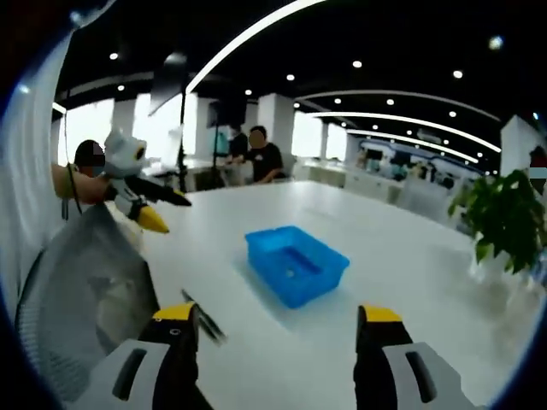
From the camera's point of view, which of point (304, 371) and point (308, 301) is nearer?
point (304, 371)

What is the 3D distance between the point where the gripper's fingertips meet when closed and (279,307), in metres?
0.148

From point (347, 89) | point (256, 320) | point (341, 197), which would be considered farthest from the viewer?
point (347, 89)

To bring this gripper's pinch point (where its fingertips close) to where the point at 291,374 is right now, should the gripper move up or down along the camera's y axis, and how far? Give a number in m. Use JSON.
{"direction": "down", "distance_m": 0.116}

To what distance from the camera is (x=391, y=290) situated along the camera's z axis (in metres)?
0.287

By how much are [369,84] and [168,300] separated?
412.6 centimetres

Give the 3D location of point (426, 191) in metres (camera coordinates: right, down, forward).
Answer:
(1.302, -0.237, 1.166)

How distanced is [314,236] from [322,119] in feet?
19.972

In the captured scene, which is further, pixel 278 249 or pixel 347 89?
pixel 347 89

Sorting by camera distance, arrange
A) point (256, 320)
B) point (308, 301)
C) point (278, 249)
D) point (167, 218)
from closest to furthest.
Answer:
1. point (256, 320)
2. point (308, 301)
3. point (278, 249)
4. point (167, 218)

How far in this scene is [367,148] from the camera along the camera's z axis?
4.989 metres

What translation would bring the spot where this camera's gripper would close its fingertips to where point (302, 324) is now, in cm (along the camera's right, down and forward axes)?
(3.3, 8.8, 10.1)

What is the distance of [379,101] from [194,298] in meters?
4.879

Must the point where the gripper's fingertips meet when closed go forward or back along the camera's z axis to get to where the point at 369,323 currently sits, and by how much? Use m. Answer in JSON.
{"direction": "back", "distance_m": 0.021}

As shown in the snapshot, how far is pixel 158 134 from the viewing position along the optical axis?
3157mm

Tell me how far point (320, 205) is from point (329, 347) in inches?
25.60

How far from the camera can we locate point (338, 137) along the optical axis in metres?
5.563

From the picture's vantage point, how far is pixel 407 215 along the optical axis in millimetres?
790

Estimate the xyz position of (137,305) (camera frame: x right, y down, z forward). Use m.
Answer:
(-0.225, 0.140, 0.205)

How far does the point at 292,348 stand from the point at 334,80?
13.519 ft

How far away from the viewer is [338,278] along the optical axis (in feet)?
0.950

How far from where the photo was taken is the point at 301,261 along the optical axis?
14.56 inches

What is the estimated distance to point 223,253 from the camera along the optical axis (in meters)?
0.379

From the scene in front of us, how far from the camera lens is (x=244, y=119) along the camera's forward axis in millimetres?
1825

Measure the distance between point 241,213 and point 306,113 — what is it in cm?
566.4

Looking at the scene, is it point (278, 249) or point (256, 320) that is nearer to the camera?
point (256, 320)

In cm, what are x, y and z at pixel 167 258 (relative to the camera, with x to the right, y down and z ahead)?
(-23.2, 8.4, 33.1)
